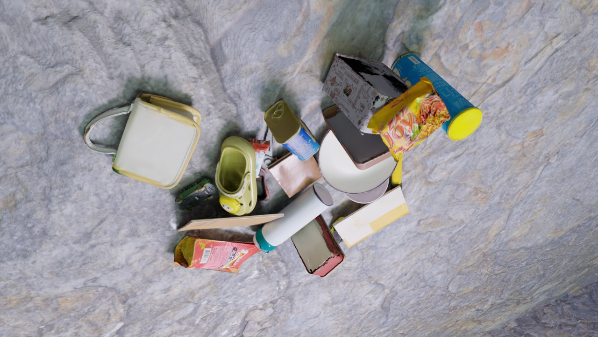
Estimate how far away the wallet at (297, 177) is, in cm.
96.8
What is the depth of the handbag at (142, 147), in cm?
75.9
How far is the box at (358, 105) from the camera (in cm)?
83.9
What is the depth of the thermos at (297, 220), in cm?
104.2
